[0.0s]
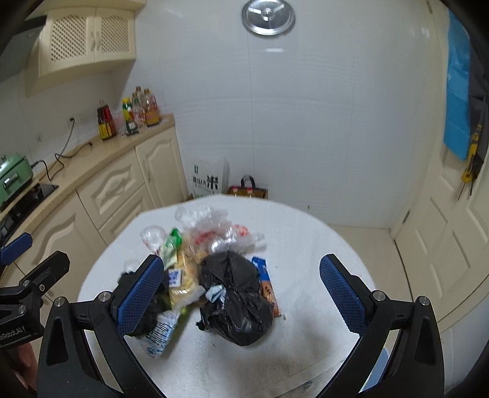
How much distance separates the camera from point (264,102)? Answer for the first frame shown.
91.0 cm.
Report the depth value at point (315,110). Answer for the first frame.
86.6 cm.
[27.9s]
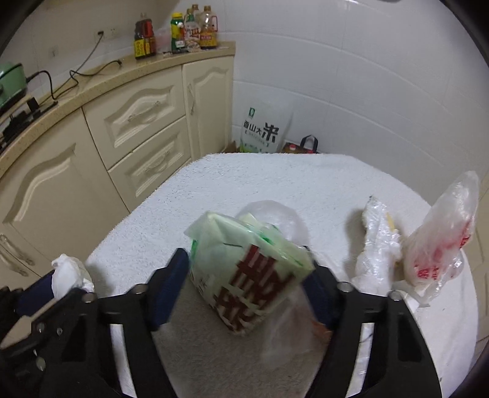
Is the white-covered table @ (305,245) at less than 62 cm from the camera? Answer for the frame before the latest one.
Yes.
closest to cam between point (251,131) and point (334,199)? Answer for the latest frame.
Point (334,199).
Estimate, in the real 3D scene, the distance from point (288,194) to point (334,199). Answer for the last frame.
4.8 cm.
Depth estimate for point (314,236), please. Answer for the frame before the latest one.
35.4 cm.
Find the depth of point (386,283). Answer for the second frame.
9.9 cm.
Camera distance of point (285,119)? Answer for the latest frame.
81.8 cm.
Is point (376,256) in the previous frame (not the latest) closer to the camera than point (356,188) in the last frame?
No.
